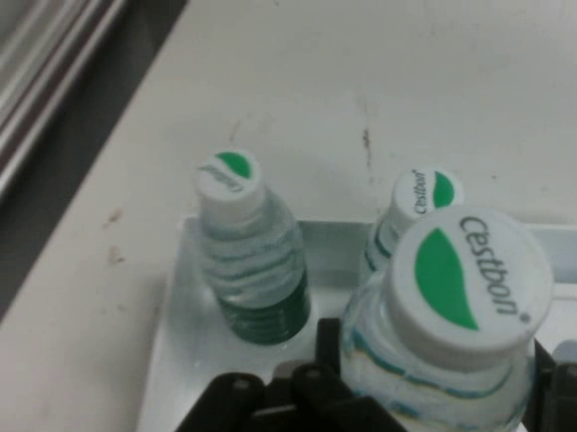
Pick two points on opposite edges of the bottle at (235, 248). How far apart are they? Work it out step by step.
Physical span: about 5.4 cm
Endpoints: (199, 254), (301, 240)
Span in pixels = sqrt((301 - 199)^2 + (254 - 240)^2) = 103 px
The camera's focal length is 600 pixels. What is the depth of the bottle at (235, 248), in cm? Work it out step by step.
Distance = focal length * physical span / span in pixels = 600 * 5.4 / 103 = 31.5 cm
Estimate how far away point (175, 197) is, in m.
0.493
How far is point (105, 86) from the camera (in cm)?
63.4
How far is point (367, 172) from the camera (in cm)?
49.4
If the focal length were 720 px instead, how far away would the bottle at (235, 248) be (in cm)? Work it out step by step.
Distance = focal length * physical span / span in pixels = 720 * 5.4 / 103 = 37.7 cm
